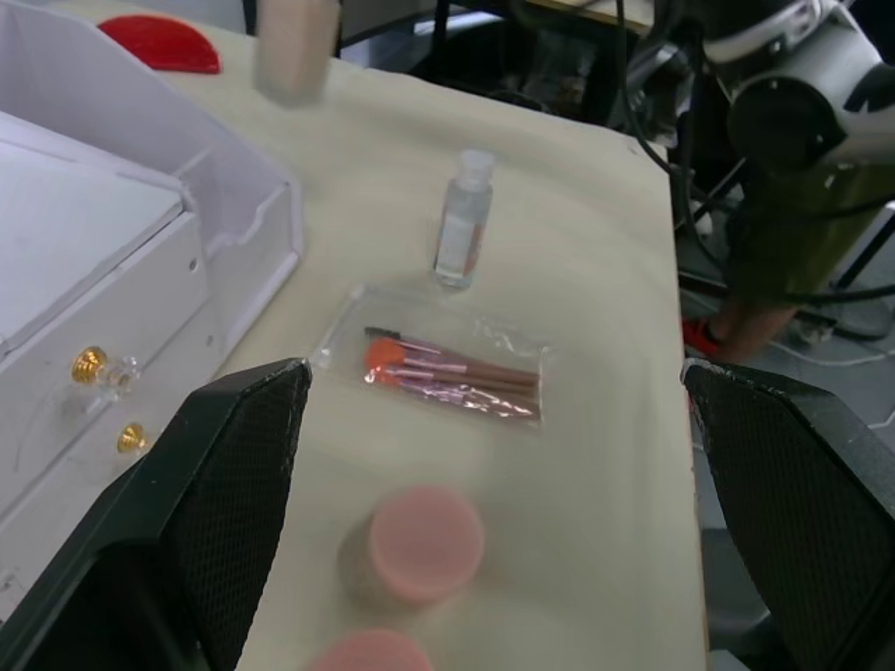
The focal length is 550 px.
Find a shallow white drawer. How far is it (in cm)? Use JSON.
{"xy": [141, 304], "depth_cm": 22.2}
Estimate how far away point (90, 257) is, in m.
0.216
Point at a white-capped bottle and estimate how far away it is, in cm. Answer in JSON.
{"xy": [467, 199], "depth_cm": 37.4}
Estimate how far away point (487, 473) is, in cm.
30.9
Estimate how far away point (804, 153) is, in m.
0.298
